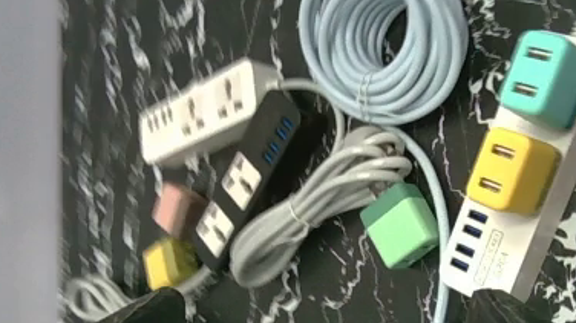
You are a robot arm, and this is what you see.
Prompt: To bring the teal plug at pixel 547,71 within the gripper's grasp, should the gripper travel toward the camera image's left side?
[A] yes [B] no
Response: B

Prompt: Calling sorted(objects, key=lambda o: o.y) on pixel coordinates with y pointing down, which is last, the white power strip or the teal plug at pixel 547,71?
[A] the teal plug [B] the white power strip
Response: B

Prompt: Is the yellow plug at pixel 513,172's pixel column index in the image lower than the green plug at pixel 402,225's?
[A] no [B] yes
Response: A

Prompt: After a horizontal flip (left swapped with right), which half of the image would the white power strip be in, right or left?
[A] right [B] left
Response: B

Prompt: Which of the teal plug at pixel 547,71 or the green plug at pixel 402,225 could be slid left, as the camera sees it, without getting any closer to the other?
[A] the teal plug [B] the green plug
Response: B

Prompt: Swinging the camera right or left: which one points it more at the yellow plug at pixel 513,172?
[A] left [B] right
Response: B

